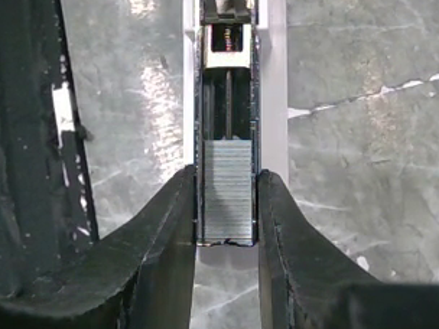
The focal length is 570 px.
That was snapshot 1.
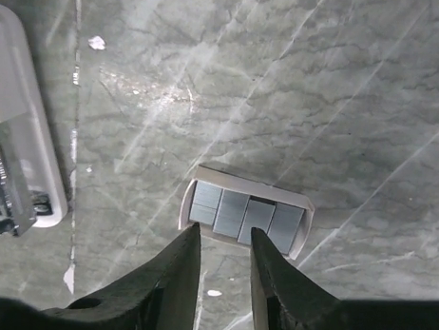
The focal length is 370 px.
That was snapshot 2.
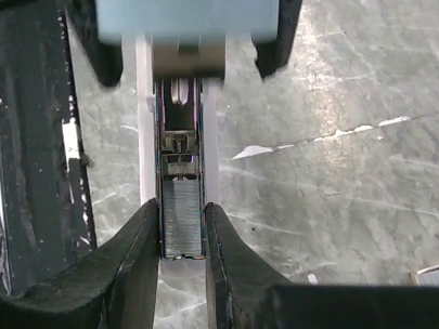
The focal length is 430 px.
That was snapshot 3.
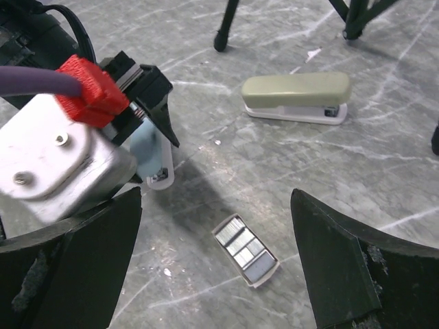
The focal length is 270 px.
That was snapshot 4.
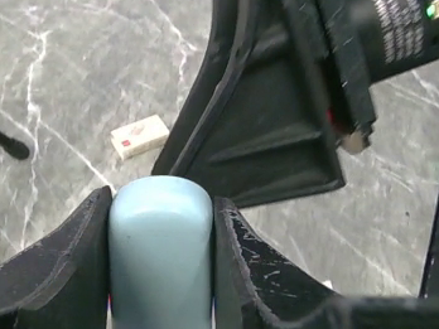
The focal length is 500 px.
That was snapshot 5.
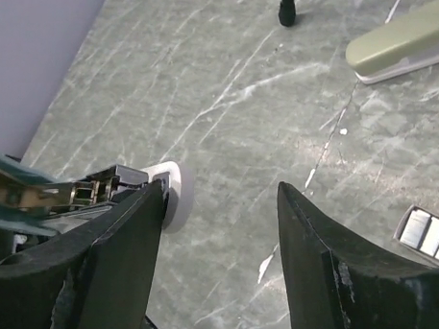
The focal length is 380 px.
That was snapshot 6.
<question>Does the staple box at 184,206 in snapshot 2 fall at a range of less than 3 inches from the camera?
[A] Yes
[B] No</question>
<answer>[B]</answer>
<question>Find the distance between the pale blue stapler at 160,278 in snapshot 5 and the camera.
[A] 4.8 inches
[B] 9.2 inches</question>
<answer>[A]</answer>
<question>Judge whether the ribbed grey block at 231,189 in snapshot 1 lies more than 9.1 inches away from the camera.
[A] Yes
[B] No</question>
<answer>[B]</answer>
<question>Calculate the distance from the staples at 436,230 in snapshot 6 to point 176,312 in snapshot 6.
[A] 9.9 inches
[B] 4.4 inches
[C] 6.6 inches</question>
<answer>[A]</answer>
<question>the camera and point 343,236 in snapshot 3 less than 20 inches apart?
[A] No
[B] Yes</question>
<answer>[B]</answer>
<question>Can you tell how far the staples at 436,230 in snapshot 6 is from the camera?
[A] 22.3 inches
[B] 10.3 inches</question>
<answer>[B]</answer>
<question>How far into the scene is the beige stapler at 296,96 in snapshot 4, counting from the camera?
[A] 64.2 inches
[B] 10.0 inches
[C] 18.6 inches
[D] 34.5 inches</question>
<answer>[B]</answer>
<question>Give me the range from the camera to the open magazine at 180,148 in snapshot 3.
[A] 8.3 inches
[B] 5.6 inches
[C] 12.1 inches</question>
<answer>[B]</answer>
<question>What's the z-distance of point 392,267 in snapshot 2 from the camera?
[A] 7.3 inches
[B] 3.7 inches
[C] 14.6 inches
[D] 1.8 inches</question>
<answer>[A]</answer>
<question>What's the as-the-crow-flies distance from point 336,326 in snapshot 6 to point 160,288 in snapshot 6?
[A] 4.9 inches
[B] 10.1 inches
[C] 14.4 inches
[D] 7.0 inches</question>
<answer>[C]</answer>
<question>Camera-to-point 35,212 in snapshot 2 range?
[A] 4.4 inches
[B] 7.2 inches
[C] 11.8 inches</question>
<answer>[B]</answer>
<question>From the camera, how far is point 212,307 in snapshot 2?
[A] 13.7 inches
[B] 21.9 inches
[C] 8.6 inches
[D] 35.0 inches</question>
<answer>[C]</answer>
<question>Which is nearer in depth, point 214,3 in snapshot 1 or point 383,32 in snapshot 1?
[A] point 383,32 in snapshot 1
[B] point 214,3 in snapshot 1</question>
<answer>[B]</answer>
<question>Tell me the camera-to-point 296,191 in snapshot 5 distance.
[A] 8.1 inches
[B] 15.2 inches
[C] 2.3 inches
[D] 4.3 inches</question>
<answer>[A]</answer>
